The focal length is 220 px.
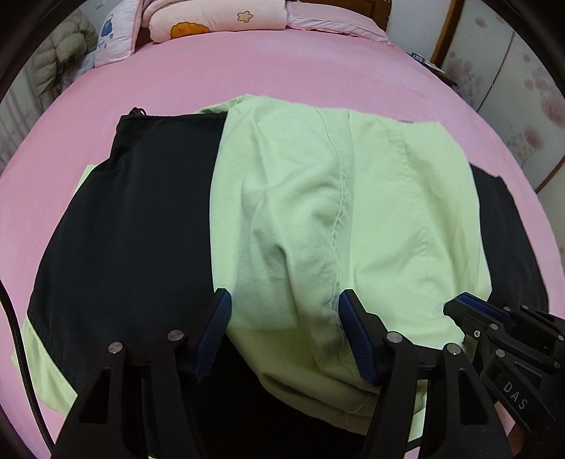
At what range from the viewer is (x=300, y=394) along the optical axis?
0.092 metres

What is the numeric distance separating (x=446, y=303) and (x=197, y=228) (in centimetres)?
18.3

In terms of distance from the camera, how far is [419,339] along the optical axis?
10.4 cm

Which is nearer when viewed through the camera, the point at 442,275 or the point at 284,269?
the point at 284,269

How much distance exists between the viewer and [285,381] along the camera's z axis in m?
0.092

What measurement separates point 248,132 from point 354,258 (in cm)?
11.5

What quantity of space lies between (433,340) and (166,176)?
0.709 ft

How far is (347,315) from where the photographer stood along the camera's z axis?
9.3 centimetres

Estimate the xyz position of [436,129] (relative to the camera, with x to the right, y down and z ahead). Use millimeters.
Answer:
(179, -128, 183)

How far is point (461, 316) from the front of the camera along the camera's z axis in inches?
4.32

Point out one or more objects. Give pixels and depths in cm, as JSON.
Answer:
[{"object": "pink bed", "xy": [282, 71], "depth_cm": 31.6}]

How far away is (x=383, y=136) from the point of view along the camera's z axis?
0.174m

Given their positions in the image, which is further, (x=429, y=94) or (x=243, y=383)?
(x=429, y=94)

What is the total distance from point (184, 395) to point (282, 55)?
1.900 feet

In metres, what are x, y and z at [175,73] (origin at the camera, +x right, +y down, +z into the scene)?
(-0.224, -0.347, 0.316)

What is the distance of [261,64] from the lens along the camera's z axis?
0.334 m

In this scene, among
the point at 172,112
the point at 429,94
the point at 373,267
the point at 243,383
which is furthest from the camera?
the point at 429,94

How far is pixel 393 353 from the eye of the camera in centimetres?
6.1
